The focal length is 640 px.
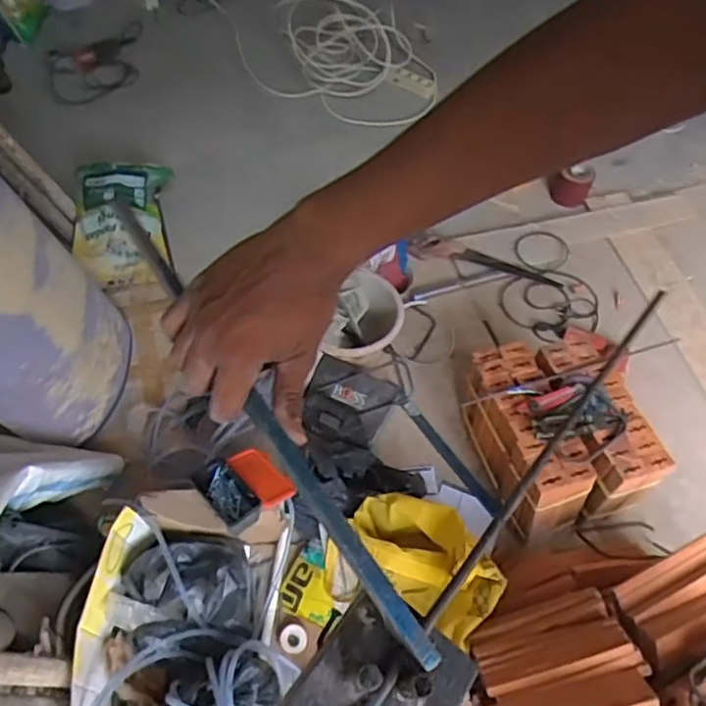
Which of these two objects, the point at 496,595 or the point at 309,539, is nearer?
the point at 496,595

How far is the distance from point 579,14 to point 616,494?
115.7cm

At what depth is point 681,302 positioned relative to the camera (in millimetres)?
1781

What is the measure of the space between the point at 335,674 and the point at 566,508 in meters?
1.027

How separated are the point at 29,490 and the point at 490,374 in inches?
36.00

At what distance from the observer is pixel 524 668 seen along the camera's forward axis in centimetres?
101.9

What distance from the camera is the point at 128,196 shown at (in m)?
1.737

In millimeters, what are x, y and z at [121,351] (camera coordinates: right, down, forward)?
(-545, -3, 1515)

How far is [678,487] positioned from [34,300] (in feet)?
4.778

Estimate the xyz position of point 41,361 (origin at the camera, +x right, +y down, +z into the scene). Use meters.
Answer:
(-0.618, 0.017, 1.278)

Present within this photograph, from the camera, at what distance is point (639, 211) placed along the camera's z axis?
72.24 inches

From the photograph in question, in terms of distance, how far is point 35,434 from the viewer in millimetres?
1349

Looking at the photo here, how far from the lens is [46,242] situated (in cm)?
132.2

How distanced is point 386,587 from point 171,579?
3.006 feet

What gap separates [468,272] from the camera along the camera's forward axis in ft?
5.842

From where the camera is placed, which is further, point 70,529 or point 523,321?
point 523,321

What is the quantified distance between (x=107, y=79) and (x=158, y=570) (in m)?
1.777

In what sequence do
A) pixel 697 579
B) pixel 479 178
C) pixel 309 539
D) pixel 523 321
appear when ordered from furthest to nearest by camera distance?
pixel 523 321 > pixel 309 539 > pixel 697 579 > pixel 479 178

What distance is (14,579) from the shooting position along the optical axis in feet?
3.777

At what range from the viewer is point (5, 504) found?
108.4 cm

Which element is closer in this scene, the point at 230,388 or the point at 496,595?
the point at 230,388

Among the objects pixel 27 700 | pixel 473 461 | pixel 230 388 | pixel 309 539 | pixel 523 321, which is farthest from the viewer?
pixel 523 321

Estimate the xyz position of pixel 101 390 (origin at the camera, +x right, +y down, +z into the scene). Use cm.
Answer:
(-57.9, 8.7, 148.2)
